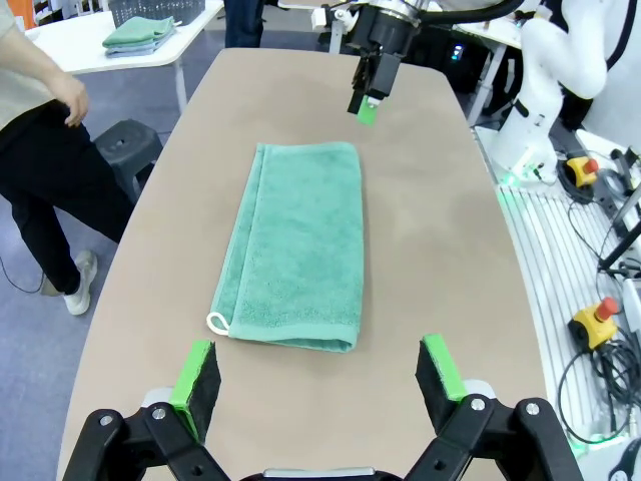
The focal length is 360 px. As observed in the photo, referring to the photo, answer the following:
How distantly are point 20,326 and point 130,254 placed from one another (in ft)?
4.29

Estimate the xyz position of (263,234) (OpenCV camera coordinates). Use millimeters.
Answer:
(-74, -17, 490)

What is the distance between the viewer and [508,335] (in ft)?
1.43

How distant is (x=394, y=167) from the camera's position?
1.982 ft

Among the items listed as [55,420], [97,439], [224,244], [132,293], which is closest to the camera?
[97,439]

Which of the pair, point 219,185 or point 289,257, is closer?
point 289,257

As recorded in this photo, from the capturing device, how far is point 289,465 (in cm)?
32.6

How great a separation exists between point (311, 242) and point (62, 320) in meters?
1.33

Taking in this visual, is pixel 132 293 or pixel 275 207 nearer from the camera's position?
pixel 132 293

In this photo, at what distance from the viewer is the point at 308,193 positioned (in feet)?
1.79

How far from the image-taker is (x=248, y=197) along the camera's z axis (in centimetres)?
52.9

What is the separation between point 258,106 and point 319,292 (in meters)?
0.43

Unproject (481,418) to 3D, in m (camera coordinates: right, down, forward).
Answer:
(0.045, 0.047, 0.085)

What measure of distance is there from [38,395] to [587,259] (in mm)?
1866

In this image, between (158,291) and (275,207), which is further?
(275,207)

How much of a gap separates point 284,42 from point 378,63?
2.66m

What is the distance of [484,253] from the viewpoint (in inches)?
20.22

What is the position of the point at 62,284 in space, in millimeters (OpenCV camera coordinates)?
(-962, 137, 1123)

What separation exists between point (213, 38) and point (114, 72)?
34.83 inches

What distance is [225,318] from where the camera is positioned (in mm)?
416

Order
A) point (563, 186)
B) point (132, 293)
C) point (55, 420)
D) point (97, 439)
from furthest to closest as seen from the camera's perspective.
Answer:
point (55, 420)
point (563, 186)
point (132, 293)
point (97, 439)

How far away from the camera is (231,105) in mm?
675

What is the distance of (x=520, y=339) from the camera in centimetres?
43.3
